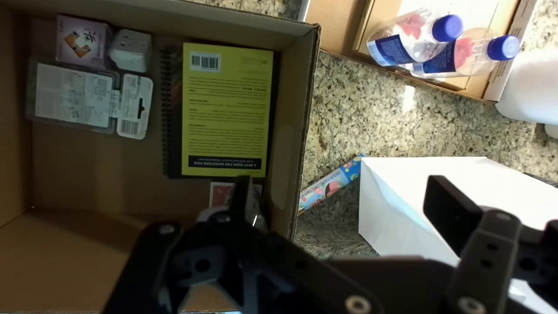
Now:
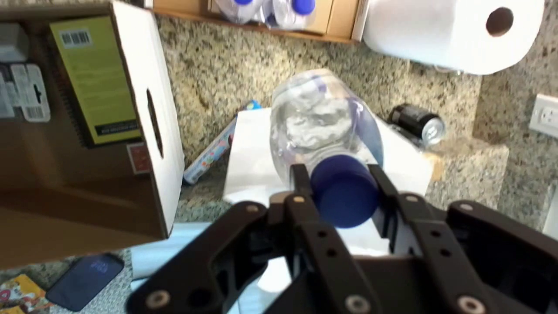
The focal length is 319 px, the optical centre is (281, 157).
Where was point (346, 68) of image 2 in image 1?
[471, 128]
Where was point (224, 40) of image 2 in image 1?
[358, 82]
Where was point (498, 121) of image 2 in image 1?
out of view
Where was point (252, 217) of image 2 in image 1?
on the gripper
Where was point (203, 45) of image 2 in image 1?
[336, 83]
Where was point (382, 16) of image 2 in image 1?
[534, 78]
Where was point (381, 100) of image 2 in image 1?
hidden
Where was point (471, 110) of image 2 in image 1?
out of view
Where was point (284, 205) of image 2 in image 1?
on the gripper
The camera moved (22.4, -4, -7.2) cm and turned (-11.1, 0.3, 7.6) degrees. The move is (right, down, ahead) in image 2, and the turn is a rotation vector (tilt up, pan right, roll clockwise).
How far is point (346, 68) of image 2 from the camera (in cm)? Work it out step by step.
Same point in image 1: (471, 128)
Lens distortion: small
With the camera's turn undone = (471, 128) rotated by (11.1, -0.3, -7.6) degrees = (467, 38)
Shift in x = 467 - 346 = 121 px
Pixels from centre = 467 - 281 = 186 px
Depth = (focal length · move right - pixels from centre · move ahead) / shift = (319 · 22.4 - 186 · (-7.2)) / 121 = (7145.6 - (-1339.2)) / 121 = 8484.8 / 121 = 70.1 cm
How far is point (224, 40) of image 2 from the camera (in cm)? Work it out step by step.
Same point in image 1: (358, 82)
Lens distortion: small
With the camera's turn undone = (358, 82) rotated by (11.1, -0.3, -7.6) degrees = (346, 3)
Shift in x = 346 - 224 = 122 px
Pixels from centre = 346 - 281 = 65 px
Depth = (focal length · move right - pixels from centre · move ahead) / shift = (319 · 22.4 - 65 · (-7.2)) / 122 = (7145.6 - (-468)) / 122 = 7613.6 / 122 = 62.4 cm
